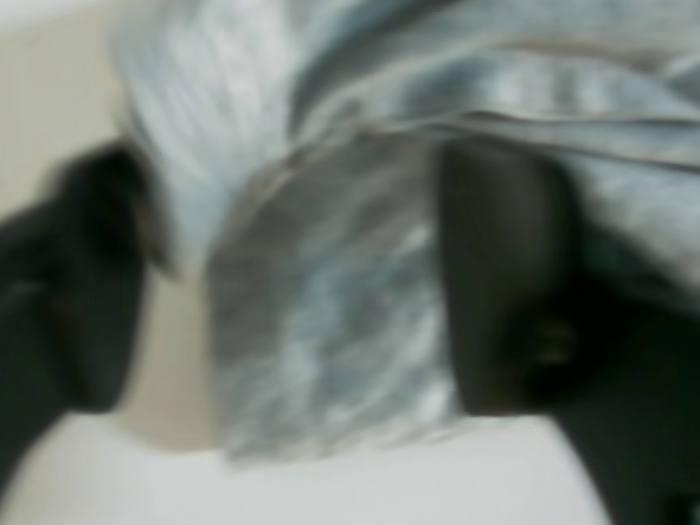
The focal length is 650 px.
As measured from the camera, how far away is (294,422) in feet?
0.470

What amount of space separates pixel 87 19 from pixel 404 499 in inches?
5.40

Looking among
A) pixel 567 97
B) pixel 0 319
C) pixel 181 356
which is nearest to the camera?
pixel 0 319

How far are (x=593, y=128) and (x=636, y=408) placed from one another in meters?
0.062

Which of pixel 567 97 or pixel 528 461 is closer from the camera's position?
pixel 567 97

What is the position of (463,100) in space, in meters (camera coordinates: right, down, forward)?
(0.020, -0.029, 0.115)

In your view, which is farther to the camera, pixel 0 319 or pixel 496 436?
pixel 496 436

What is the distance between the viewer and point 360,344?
0.142 metres

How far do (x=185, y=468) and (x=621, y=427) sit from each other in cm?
11.5

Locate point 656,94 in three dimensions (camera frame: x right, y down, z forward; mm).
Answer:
(55, -30, 117)

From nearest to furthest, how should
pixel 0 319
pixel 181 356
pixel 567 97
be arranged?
pixel 0 319 < pixel 567 97 < pixel 181 356

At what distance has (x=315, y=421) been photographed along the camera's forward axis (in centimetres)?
14.3

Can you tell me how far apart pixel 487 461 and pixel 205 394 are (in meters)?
0.070

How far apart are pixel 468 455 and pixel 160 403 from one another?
7.6 cm

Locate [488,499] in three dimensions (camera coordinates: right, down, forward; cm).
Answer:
(3.3, 5.7, 16.3)

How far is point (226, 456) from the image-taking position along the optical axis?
0.147 meters

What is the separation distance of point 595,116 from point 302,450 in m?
0.093

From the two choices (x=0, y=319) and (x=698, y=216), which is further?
(x=698, y=216)

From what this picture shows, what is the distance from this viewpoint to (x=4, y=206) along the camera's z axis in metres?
0.150

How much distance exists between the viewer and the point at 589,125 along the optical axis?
0.396ft

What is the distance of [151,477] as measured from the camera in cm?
16.3

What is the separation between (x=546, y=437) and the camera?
0.159 m

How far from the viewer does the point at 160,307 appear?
15.5 centimetres
